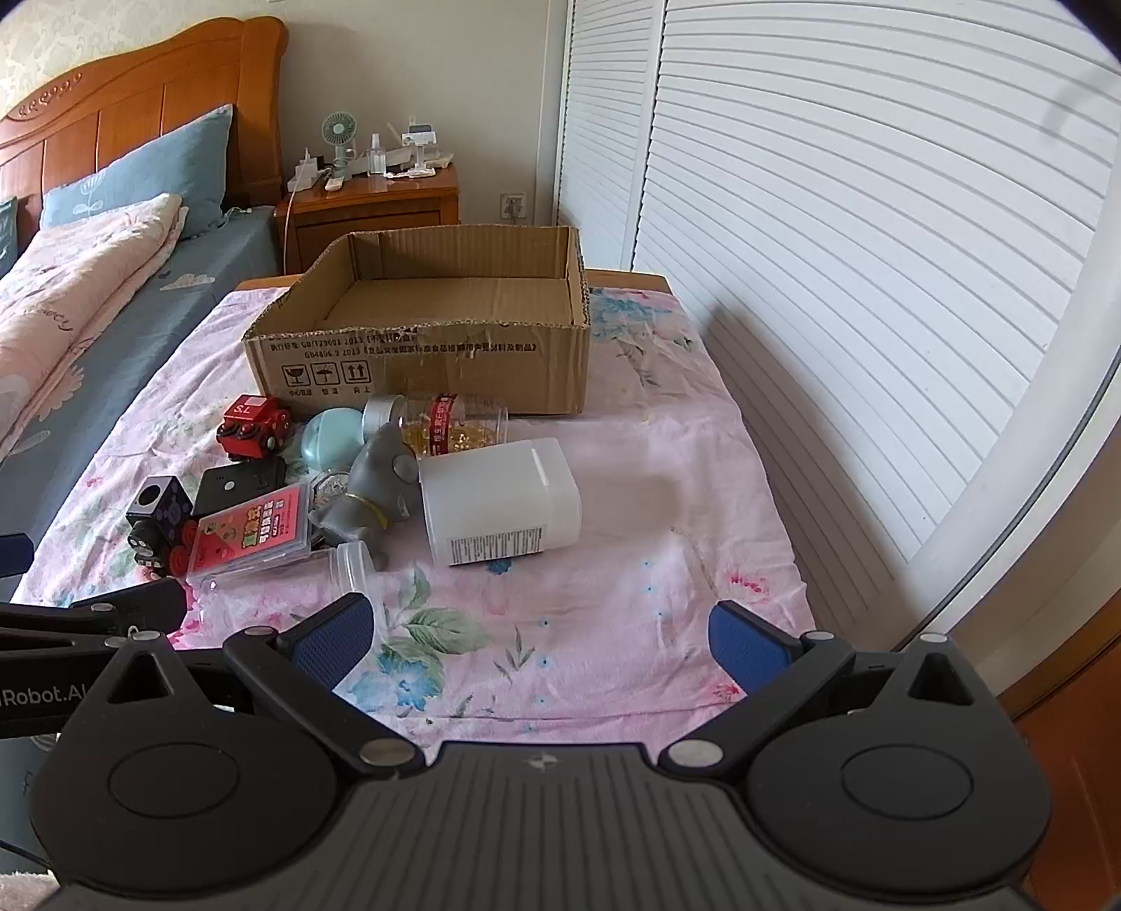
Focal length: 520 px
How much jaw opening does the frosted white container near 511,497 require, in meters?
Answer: Approximately 0.081 m.
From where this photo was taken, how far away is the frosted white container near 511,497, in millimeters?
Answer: That's 275 mm.
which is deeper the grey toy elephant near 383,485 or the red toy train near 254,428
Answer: The farther one is the red toy train.
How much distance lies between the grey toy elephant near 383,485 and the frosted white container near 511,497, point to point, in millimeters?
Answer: Approximately 71 mm.
